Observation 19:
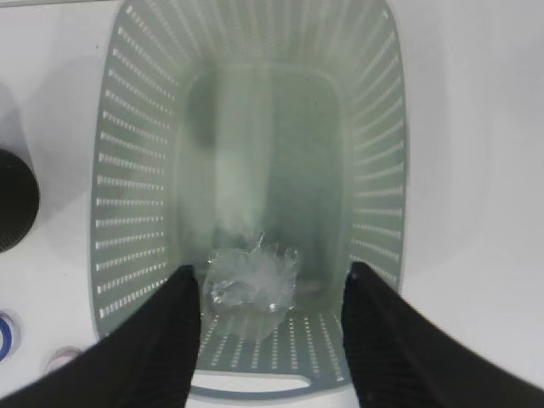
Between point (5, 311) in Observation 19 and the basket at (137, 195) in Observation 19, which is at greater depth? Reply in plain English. Point (5, 311) in Observation 19, by depth.
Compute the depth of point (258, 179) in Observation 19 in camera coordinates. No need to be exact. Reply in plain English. Roughly 30 cm from the viewpoint.
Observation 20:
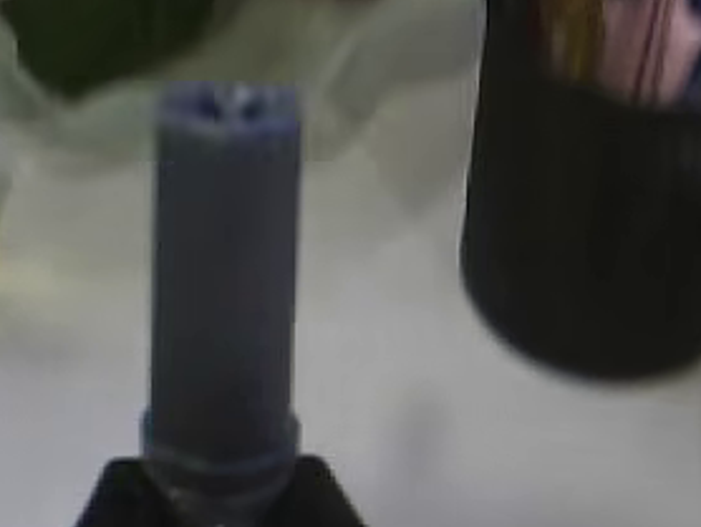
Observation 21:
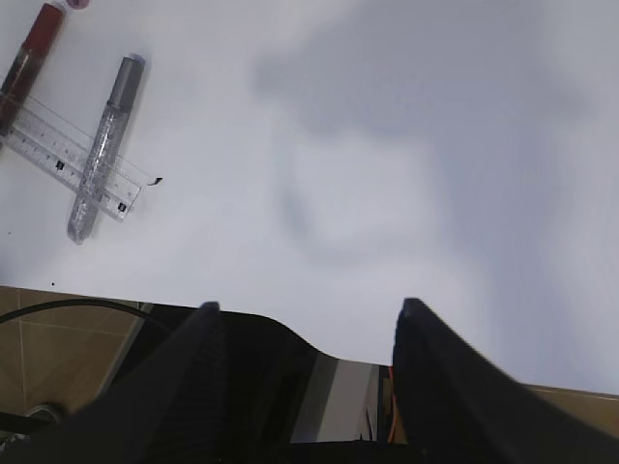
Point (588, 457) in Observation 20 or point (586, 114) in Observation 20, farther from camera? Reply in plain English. Point (588, 457) in Observation 20 is further.
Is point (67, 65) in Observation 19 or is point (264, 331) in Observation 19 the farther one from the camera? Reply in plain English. Point (67, 65) in Observation 19, it's more distant.
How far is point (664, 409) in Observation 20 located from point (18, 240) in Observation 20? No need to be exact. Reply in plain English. About 20 cm.
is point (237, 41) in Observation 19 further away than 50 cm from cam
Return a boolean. false
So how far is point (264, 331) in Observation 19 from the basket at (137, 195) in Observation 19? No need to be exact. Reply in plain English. It's about 11 cm.
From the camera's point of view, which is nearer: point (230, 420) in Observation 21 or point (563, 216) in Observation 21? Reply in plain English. That would be point (563, 216) in Observation 21.
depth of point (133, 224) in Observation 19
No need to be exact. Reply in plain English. Roughly 25 cm from the viewpoint.
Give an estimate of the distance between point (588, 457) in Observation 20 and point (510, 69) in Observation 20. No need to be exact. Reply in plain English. About 11 cm.
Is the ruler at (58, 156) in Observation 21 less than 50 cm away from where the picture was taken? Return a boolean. true
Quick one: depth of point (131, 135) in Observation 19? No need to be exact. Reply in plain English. Close to 25 cm.
